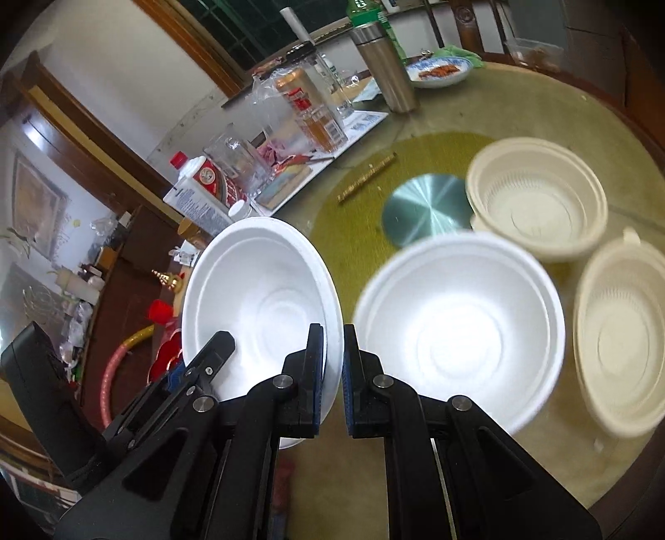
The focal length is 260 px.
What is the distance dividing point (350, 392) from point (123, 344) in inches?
49.18

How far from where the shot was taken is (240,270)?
173 millimetres

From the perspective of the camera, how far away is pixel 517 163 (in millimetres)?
207

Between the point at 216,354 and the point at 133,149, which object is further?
the point at 133,149

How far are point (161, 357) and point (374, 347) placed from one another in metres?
0.352

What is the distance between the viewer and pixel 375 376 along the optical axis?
0.081m

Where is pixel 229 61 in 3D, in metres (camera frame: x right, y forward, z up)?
(-0.619, 1.102, 1.306)

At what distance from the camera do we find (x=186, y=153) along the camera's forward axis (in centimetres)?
149.1

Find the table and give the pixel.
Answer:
(561, 104)

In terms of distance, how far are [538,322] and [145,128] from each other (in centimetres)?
207.9

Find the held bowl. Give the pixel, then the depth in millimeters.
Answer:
(258, 299), 180 millimeters

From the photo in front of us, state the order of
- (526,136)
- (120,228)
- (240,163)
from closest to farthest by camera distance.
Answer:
(526,136)
(240,163)
(120,228)

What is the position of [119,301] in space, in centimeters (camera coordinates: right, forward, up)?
(-103.4, 94.4, -14.6)

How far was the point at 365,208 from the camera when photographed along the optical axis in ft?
1.102

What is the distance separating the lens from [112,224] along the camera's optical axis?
100.6 centimetres

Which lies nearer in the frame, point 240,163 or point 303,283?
point 303,283

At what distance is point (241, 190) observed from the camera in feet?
1.607

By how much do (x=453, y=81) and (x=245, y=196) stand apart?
0.510 meters

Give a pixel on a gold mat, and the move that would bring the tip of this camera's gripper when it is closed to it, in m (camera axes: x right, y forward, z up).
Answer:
(362,224), offset (0.041, 0.195, 0.097)

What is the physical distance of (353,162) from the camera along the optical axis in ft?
1.346
